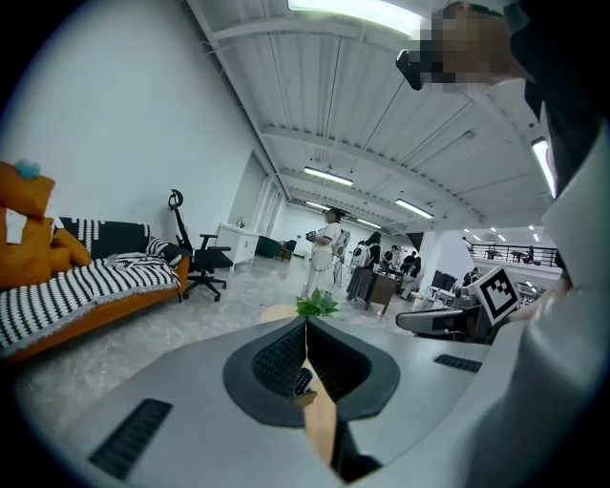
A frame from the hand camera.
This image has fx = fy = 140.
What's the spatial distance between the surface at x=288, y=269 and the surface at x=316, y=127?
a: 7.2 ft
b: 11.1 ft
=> b: 11.1 ft
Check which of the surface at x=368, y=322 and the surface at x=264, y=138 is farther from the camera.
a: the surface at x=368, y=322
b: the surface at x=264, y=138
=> b: the surface at x=264, y=138
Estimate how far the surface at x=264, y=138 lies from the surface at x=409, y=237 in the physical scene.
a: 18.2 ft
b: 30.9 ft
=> a: 18.2 ft
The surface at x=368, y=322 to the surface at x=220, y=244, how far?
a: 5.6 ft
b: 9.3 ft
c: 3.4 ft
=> b: 9.3 ft
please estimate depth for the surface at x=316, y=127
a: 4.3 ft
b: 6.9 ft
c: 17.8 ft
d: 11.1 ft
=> b: 6.9 ft
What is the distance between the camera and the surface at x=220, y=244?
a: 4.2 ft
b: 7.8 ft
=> b: 7.8 ft
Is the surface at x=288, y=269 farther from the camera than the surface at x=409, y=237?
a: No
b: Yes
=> a: No
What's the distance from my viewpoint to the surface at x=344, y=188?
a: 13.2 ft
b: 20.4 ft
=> a: 13.2 ft
